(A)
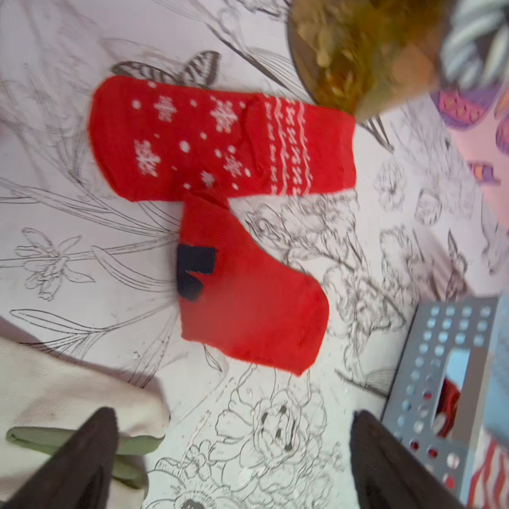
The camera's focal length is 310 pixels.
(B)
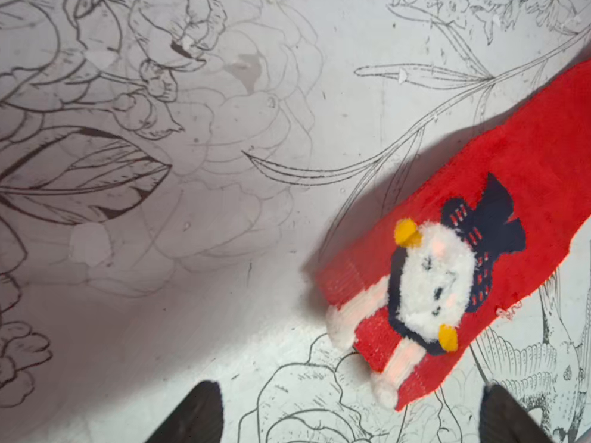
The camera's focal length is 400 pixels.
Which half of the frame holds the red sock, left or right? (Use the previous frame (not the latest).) left
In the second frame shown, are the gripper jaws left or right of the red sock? left
